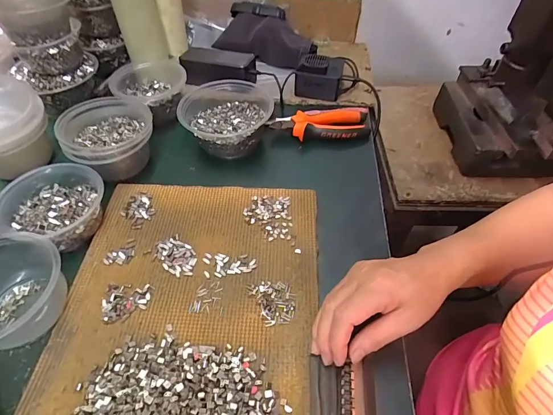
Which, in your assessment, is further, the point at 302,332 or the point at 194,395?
the point at 302,332

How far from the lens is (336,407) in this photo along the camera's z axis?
293 millimetres

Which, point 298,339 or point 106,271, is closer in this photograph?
point 298,339

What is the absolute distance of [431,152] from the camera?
21.19 inches

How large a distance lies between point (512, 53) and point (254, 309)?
0.438 m

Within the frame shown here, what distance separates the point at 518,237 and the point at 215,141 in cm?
36.7

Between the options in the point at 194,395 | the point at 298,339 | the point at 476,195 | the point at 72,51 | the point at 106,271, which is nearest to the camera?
the point at 194,395

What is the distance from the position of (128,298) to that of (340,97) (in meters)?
0.450

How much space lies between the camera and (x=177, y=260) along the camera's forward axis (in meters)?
0.392

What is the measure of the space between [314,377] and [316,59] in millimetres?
474

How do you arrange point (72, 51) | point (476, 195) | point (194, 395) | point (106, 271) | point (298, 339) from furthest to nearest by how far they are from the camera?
point (72, 51)
point (476, 195)
point (106, 271)
point (298, 339)
point (194, 395)

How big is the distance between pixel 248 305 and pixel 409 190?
0.943 feet

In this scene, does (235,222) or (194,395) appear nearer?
(194,395)

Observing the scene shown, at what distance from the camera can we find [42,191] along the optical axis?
427mm

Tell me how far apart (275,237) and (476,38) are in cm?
63.1

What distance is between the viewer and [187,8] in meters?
0.714

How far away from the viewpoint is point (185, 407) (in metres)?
0.290

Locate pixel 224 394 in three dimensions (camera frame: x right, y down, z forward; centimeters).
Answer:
(-4.5, 16.2, 30.0)

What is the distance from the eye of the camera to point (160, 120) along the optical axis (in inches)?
22.16

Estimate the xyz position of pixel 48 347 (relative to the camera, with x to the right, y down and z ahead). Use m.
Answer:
(-0.221, 0.136, 0.335)

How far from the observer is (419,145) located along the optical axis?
548 millimetres

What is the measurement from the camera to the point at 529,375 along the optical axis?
23.0cm

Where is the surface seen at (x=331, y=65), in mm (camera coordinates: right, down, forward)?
(90, -233, 569)
